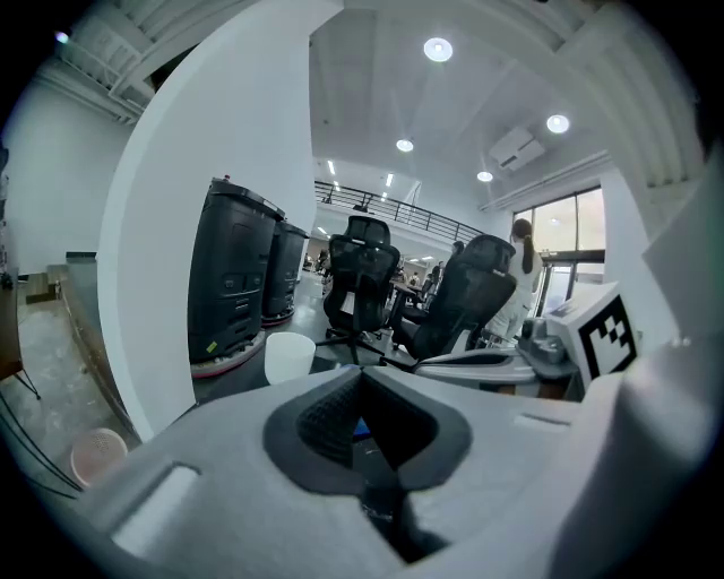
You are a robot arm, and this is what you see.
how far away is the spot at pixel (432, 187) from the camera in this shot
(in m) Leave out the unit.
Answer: 5.192
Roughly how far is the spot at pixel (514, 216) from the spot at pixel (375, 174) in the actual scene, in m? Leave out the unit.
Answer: 5.247
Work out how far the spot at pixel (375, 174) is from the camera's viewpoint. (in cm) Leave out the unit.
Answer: 518.4
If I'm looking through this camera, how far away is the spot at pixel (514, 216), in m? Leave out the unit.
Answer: 4.710
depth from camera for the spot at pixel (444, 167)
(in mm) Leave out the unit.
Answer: 4586
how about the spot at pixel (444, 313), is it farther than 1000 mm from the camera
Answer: No.
